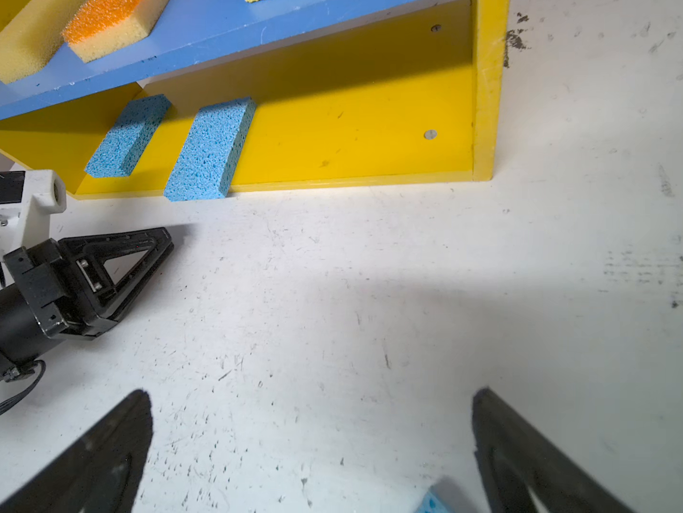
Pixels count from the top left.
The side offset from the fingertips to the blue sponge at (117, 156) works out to 25.1 cm left.
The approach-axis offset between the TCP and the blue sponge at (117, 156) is 33.8 cm.
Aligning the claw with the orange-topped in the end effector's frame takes 13.4 cm left and 10.5 cm up.
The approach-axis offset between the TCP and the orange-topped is 19.0 cm.
